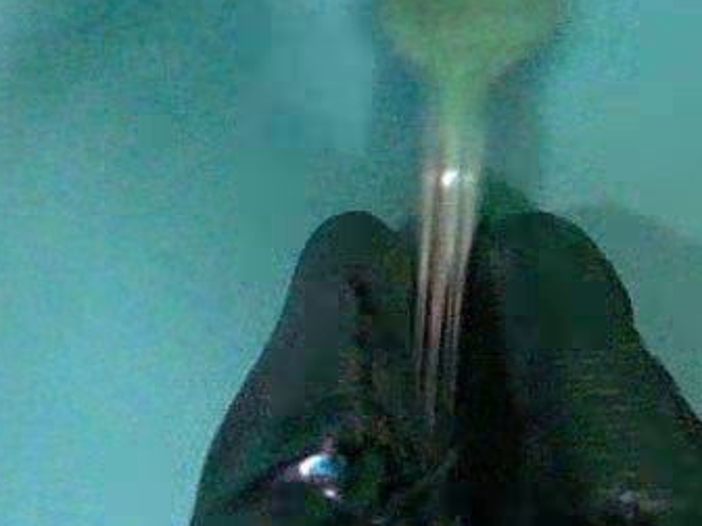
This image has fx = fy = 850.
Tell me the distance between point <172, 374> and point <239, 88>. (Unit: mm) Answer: roughly 36 millimetres
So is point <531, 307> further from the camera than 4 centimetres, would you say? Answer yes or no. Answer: yes
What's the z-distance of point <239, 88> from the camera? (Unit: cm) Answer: roughly 10.6 centimetres
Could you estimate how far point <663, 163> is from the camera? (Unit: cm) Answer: roughly 9.4 centimetres
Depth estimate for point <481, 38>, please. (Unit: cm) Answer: roughly 9.6 centimetres
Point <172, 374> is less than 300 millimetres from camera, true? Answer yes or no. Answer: yes
